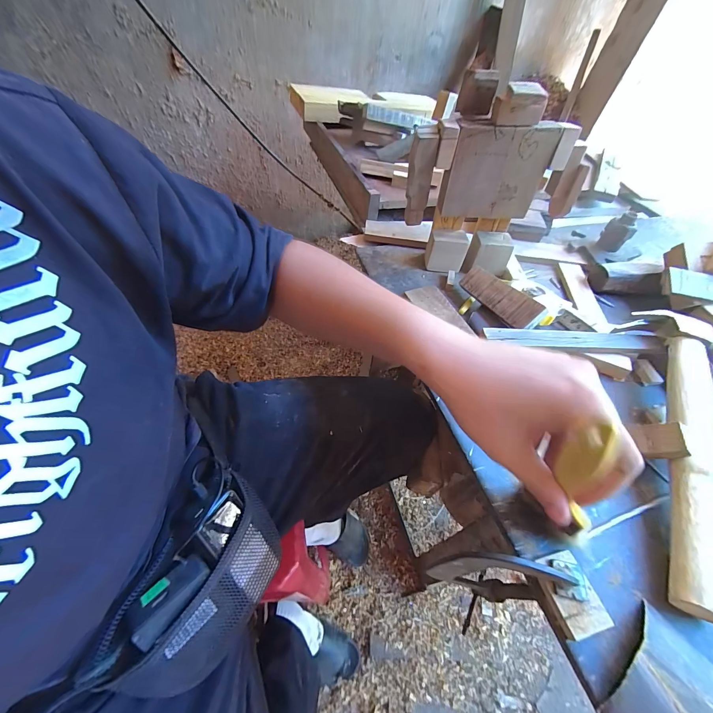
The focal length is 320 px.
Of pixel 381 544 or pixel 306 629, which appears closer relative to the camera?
pixel 306 629

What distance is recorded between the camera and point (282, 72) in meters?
0.892

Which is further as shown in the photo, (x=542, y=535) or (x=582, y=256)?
(x=582, y=256)

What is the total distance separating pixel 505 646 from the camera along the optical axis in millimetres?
759

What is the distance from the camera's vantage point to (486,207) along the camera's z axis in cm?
39.8

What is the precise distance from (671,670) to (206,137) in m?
1.302

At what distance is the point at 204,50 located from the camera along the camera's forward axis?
2.630 feet

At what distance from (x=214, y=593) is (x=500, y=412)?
0.339 meters

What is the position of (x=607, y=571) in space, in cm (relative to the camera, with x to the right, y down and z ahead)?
(19.3, 16.4, 24.3)

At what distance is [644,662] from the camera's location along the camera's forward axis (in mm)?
200

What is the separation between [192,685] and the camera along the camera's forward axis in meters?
0.322

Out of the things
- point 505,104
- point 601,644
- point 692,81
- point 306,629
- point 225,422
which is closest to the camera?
point 601,644

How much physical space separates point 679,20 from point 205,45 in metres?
1.246

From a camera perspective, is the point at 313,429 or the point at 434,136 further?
the point at 313,429

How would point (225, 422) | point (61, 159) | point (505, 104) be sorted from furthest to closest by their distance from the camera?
point (225, 422) → point (505, 104) → point (61, 159)

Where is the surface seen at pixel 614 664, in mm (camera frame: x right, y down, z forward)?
(169, 202, 207)

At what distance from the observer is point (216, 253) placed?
258 millimetres

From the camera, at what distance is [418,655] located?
2.392 ft

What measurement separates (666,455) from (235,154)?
1218mm

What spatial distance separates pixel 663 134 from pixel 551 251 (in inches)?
46.44

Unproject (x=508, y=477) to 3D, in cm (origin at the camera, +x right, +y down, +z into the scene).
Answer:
(13.5, 10.7, 28.1)

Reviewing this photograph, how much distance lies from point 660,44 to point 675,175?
22.18 inches

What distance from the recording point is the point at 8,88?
0.502 feet
